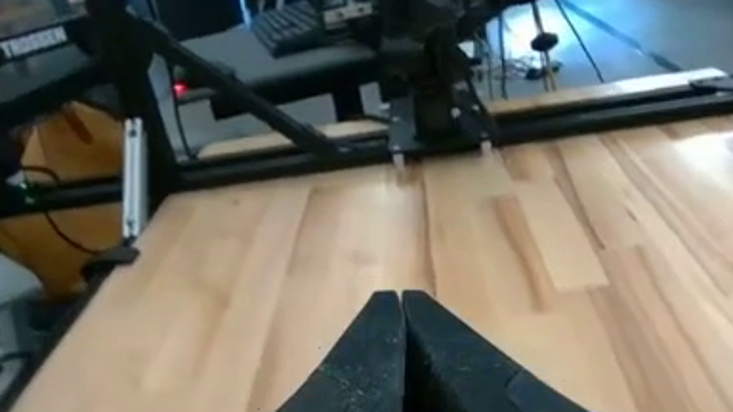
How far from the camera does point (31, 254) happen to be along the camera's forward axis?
103.1cm

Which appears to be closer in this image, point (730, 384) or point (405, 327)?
point (405, 327)

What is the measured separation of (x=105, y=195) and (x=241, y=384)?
0.468m

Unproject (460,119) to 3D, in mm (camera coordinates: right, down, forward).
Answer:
(116, -107, 775)

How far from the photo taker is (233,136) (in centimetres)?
101.1

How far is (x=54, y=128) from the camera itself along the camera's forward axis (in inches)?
47.30

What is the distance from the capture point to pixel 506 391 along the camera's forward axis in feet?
0.227

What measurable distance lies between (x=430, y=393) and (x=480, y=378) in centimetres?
1.1

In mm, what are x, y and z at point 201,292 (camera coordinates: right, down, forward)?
(-154, 81, 574)

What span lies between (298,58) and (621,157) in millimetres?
637

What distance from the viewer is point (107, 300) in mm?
592

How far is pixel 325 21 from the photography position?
58.1 centimetres

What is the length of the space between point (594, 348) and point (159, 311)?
14.49 inches

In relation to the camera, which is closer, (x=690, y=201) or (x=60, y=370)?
(x=60, y=370)

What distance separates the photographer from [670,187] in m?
0.609

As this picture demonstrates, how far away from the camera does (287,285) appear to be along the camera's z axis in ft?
1.849

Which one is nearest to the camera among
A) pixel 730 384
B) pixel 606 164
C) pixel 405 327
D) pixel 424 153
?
pixel 405 327

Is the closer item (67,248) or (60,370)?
(60,370)

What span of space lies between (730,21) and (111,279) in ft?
14.731

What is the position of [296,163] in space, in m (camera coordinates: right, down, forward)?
(-0.089, -0.054, 0.791)

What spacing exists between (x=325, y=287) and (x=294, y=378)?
0.381 ft

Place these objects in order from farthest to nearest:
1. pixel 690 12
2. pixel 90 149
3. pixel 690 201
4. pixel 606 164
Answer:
pixel 690 12
pixel 90 149
pixel 606 164
pixel 690 201

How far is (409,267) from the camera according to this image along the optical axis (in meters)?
0.557
